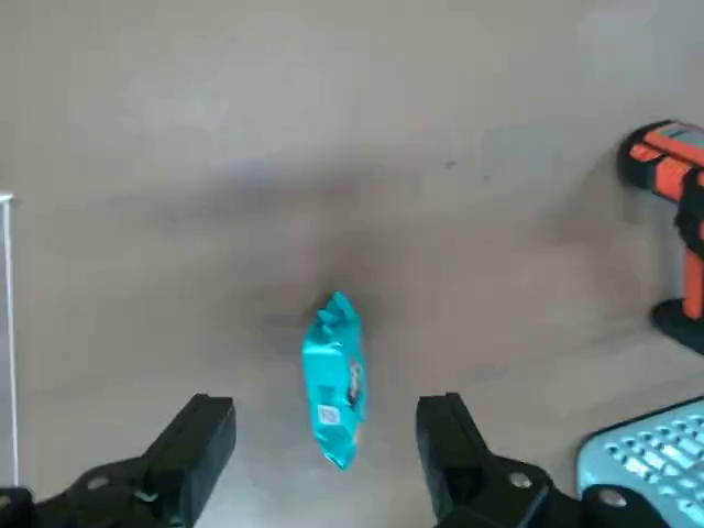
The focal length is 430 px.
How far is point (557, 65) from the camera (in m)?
0.328
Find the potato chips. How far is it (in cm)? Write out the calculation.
Pixel: (336, 380)
Opposite edges: (328, 299), (343, 469)
Apparent size = sqrt((343 - 328)^2 + (469 - 299)^2) = 171 px
Physical size ≈ 13.0 cm
Distance from the camera = focal length * physical size / apparent size = 430 * 13.0 / 171 = 32.7 cm
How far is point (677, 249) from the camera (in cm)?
39.4
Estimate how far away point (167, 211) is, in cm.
30.1
